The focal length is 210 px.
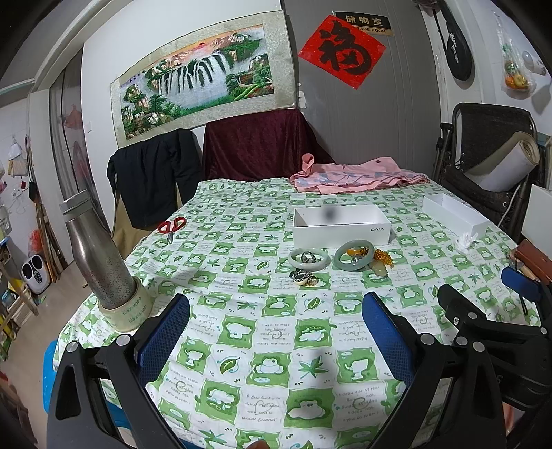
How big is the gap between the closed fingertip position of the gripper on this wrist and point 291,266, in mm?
224

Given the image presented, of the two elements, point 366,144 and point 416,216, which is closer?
point 416,216

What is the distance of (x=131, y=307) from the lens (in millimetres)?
242

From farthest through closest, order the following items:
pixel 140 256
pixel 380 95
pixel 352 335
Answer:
pixel 380 95
pixel 140 256
pixel 352 335

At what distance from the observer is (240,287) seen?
0.32 metres

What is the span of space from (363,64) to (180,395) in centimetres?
123.9

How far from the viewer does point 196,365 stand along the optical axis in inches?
7.80

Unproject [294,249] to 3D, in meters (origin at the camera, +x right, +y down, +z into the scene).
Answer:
(0.033, 0.026, 0.395)

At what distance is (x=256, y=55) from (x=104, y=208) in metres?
1.57

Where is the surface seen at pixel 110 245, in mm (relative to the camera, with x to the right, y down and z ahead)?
(-233, 14, 230)

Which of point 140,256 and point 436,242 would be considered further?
point 140,256

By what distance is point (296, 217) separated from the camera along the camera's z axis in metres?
0.46

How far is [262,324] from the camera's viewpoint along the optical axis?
249mm

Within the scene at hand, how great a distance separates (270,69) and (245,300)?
0.98 meters

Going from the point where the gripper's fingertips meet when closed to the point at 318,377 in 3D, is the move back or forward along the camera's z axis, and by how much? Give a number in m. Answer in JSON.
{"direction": "forward", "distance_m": 0.047}

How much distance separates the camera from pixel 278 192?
697mm

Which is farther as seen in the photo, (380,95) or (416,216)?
(380,95)

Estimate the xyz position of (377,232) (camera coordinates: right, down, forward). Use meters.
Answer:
(0.184, -0.004, 0.359)

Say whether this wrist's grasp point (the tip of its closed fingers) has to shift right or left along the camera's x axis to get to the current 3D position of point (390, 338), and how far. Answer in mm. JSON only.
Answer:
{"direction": "right", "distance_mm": 49}

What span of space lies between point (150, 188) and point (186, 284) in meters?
0.84

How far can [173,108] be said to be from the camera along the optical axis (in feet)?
2.98

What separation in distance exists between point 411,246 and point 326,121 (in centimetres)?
78.3

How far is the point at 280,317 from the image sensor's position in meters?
0.25

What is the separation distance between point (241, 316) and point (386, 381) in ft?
0.63

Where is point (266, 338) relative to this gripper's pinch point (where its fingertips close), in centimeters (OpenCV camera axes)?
(-1.2, 8.7, 9.9)

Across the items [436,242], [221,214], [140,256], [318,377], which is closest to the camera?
[318,377]

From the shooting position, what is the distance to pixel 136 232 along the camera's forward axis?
0.97 meters
